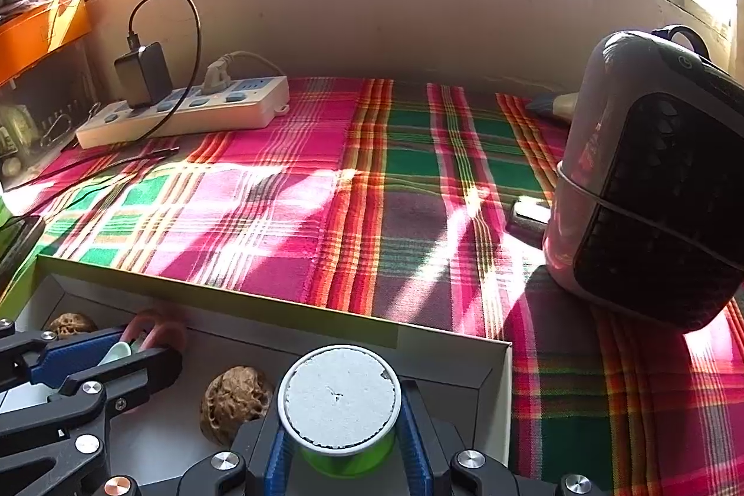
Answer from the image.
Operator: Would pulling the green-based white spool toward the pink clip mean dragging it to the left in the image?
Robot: yes
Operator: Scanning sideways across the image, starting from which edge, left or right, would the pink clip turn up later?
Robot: right
